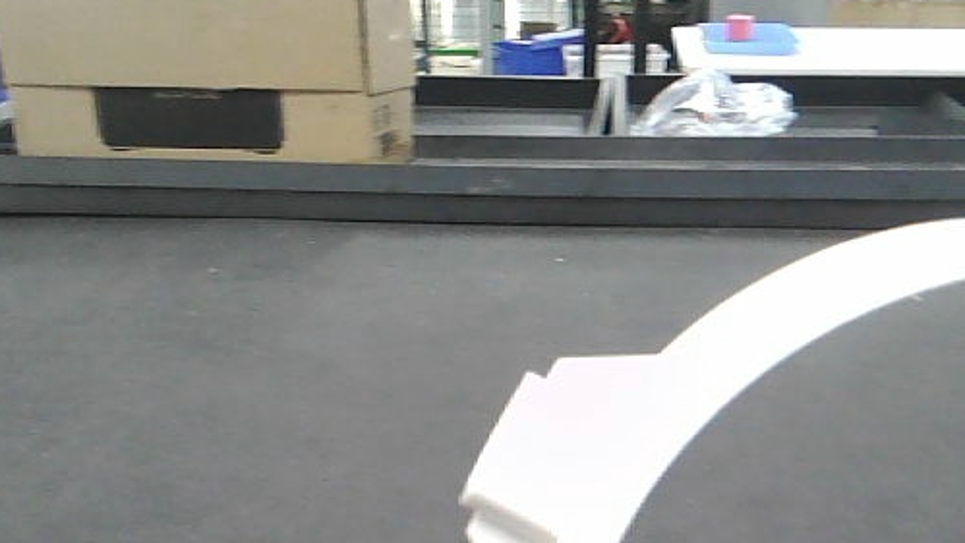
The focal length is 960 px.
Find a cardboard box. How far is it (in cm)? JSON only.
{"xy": [167, 66], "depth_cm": 122.1}
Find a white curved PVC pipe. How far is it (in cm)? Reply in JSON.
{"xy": [583, 441], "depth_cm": 12.9}
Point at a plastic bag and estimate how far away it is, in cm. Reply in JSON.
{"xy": [730, 109], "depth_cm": 181.3}
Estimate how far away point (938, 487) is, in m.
0.713
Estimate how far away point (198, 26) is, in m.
1.199
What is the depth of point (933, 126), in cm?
189.6
